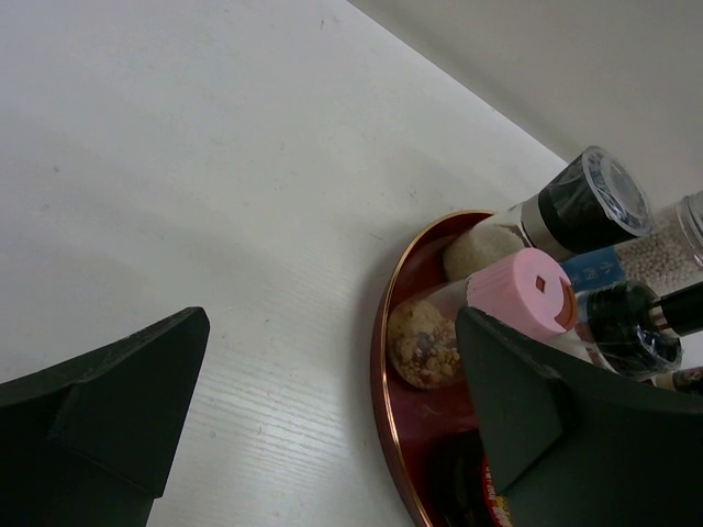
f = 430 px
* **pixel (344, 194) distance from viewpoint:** 13 inches
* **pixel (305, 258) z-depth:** 11 inches
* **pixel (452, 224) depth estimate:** 14 inches
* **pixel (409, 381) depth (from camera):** 11 inches
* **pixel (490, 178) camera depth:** 18 inches
